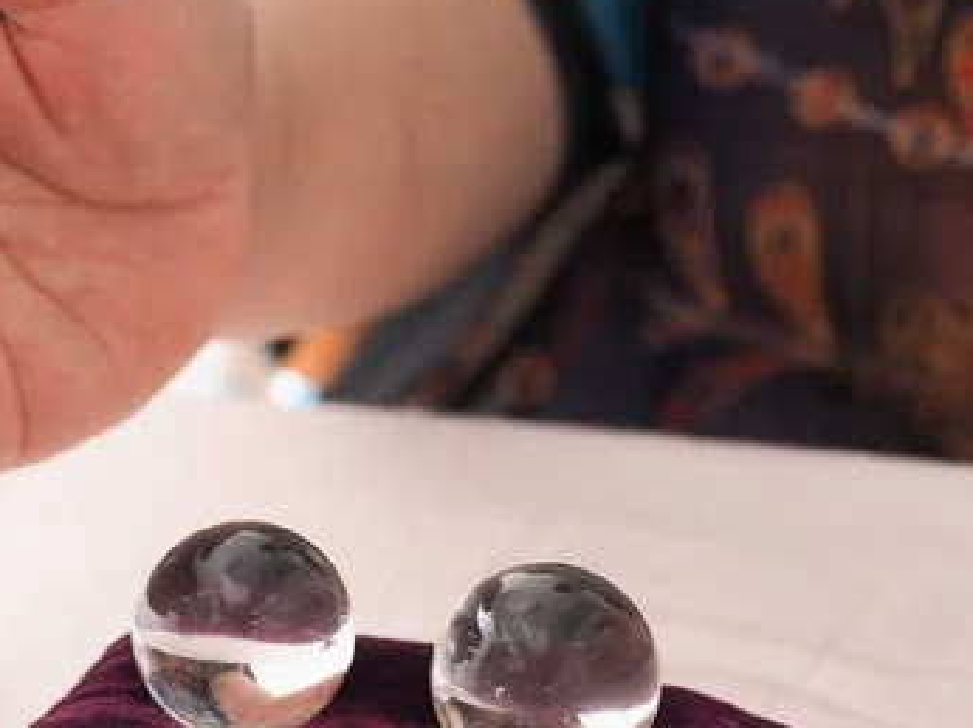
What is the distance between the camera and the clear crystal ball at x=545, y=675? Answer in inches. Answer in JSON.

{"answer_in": 23.5}

